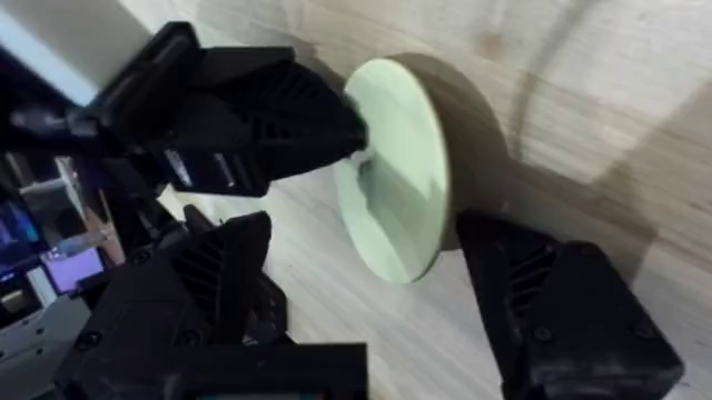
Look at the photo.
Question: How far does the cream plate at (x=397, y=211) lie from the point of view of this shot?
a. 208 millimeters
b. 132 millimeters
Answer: a

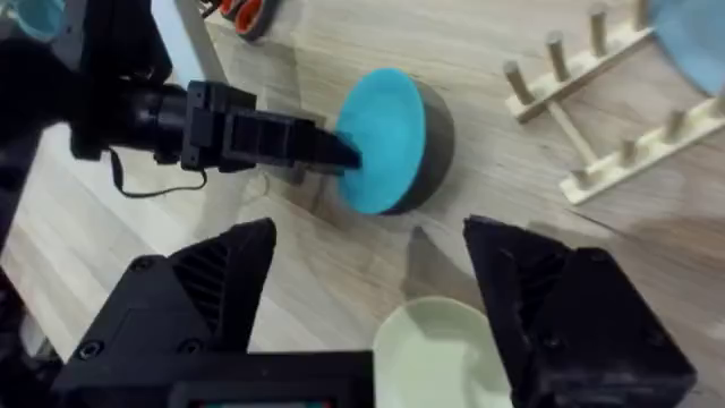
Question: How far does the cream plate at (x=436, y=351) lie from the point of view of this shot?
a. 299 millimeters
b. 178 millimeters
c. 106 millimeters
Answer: a

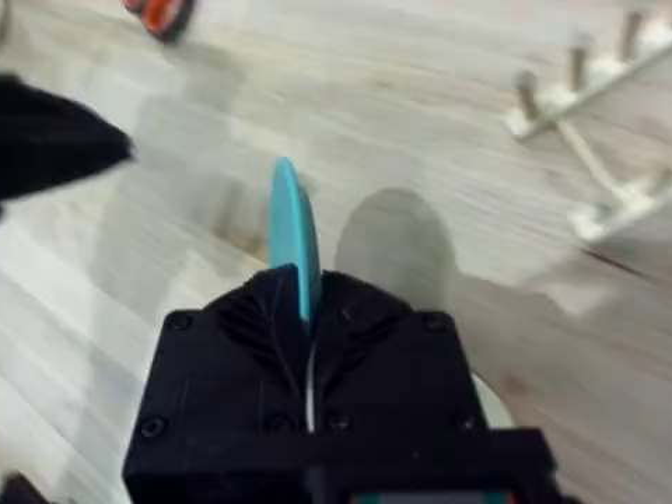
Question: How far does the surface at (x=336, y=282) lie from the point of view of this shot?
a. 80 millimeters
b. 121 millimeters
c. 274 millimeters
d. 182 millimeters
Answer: d

